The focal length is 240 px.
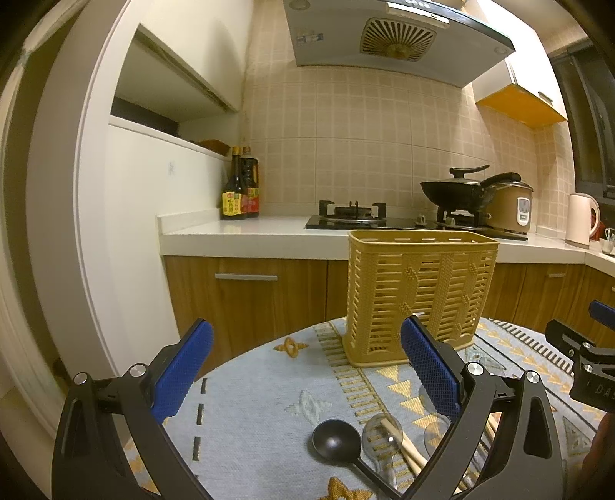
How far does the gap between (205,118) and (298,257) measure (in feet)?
3.112

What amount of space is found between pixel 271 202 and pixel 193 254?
60.5 cm

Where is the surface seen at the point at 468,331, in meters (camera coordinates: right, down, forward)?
(0.213, 0.100, 0.247)

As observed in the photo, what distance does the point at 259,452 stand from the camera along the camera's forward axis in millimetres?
139

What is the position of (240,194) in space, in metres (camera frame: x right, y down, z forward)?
(-0.233, -0.214, 0.788)

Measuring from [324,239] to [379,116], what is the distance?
0.819 meters

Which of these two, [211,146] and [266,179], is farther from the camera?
[266,179]

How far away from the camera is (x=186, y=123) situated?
945 millimetres

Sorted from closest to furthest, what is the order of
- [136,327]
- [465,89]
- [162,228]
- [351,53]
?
1. [136,327]
2. [162,228]
3. [351,53]
4. [465,89]

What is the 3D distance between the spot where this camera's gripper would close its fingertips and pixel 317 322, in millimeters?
410

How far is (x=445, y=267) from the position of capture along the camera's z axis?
212 millimetres

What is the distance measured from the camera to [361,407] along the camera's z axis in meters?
0.188

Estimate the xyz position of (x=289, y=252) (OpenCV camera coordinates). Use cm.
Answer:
(-3.6, -0.5, 47.6)

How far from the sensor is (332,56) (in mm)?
799

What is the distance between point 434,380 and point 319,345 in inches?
9.17

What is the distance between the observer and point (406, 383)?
0.211m

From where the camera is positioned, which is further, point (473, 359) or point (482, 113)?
point (482, 113)

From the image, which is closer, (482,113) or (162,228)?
(162,228)

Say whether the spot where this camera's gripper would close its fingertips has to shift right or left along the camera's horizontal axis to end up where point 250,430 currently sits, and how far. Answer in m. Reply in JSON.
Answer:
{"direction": "left", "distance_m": 0.049}

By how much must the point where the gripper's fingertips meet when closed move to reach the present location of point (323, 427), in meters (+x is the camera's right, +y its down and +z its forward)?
(0.013, 0.102, 0.021)

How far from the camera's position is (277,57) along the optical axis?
86.9 cm

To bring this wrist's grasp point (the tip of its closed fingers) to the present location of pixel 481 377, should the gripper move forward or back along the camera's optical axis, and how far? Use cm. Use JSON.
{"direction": "back", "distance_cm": 7.6}

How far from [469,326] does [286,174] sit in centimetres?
93.9

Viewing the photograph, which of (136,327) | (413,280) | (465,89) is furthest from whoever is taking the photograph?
(465,89)

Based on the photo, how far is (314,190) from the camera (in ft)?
3.346

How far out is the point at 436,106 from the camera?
34.70 inches

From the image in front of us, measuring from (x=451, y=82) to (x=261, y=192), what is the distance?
116.8cm
